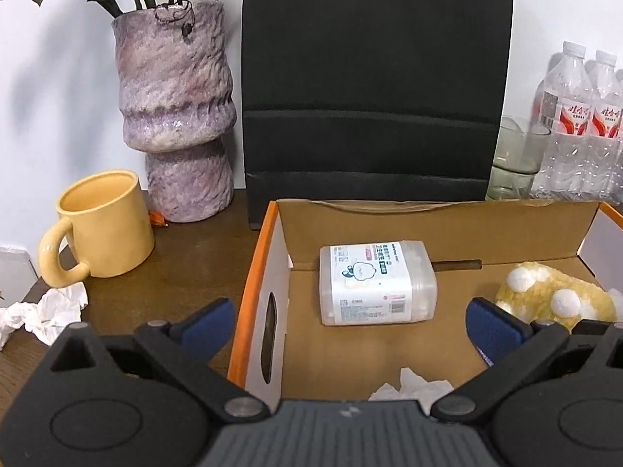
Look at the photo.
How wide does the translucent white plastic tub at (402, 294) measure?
approximately 83 mm

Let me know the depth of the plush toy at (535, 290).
approximately 223 mm

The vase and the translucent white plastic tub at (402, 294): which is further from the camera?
the vase

